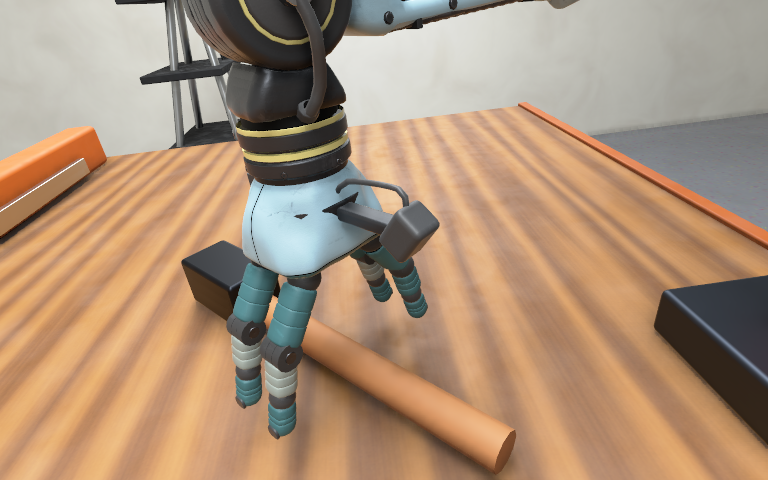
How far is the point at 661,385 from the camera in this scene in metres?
0.31

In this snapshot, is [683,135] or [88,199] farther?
[683,135]

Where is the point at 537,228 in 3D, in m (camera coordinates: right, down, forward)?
(0.180, -0.013, 0.515)

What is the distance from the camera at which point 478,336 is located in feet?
1.21

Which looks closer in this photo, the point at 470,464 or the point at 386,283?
the point at 470,464

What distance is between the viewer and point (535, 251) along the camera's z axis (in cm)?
47.3

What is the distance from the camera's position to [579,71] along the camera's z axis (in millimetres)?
3142

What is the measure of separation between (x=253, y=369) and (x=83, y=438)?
15.1cm

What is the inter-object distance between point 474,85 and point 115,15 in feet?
7.68

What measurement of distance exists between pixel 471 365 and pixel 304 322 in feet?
0.51

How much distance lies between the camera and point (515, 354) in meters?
0.35

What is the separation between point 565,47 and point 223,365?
3.35 metres

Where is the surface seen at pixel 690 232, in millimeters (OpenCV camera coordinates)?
(331, -8, 475)

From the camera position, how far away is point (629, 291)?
0.40m

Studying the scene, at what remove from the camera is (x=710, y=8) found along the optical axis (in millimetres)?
3027

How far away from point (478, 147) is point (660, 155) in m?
2.71

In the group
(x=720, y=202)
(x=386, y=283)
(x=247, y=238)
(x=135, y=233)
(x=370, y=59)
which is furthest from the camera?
(x=370, y=59)

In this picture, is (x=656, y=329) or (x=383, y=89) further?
(x=383, y=89)

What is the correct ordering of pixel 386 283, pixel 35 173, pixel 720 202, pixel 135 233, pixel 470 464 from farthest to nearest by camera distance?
pixel 720 202 → pixel 35 173 → pixel 135 233 → pixel 386 283 → pixel 470 464

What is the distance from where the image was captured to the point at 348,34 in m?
0.24

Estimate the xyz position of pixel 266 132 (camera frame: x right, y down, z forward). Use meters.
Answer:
(-0.057, -0.052, 0.214)

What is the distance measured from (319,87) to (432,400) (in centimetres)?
20.0

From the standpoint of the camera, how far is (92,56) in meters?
2.79
